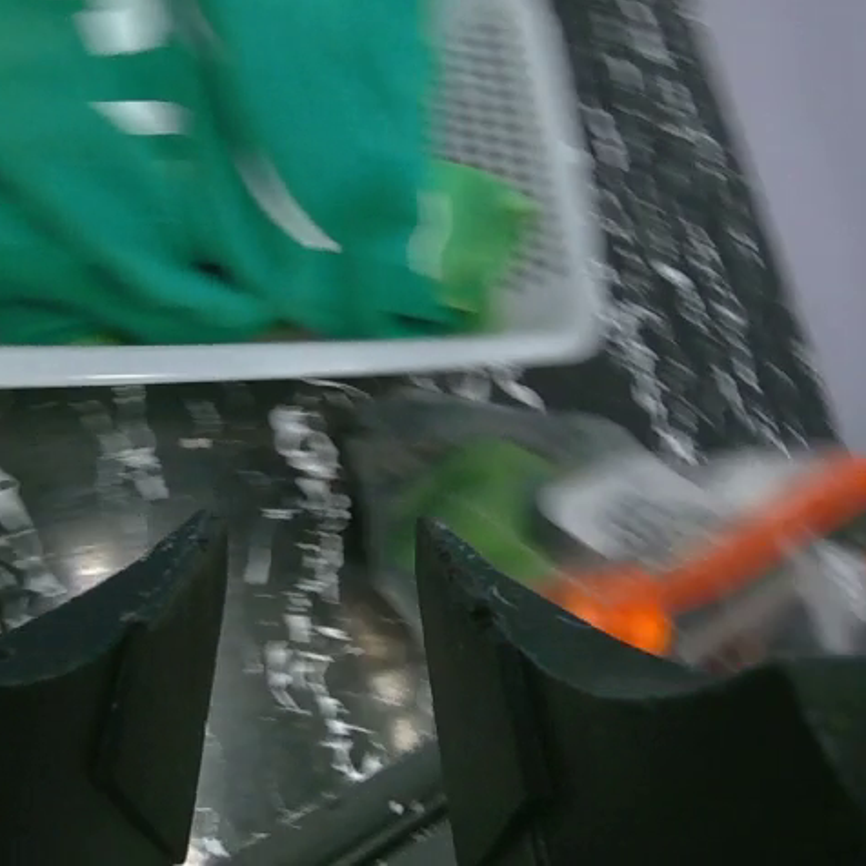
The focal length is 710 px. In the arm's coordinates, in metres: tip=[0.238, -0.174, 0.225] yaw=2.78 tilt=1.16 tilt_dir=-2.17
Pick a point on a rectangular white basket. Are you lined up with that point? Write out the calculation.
Rectangular white basket: pixel (239, 362)
Spot straight below the gripper: (104, 568)
Error right in the picture ≈ 0.022 m
Error up in the picture ≈ 0.074 m
Picture right, in the arm's axes = (cos(yaw), sin(yaw)) = (cos(2.78), sin(2.78)) = (-0.935, 0.354)
Picture up, in the arm's axes = (-sin(yaw), cos(yaw)) = (-0.354, -0.935)
Move = error right × picture right + error up × picture up = 0.022 × (-0.935, 0.354) + 0.074 × (-0.354, -0.935) = (-0.047, -0.061) m
New position = tip + move = (0.238, -0.174) + (-0.047, -0.061) = (0.191, -0.235) m
Length of the move = √((-0.047)² + (-0.061)²) = 0.077 m
Lined up (within 0.02 m)? 0.077 ≥ 0.02, so no
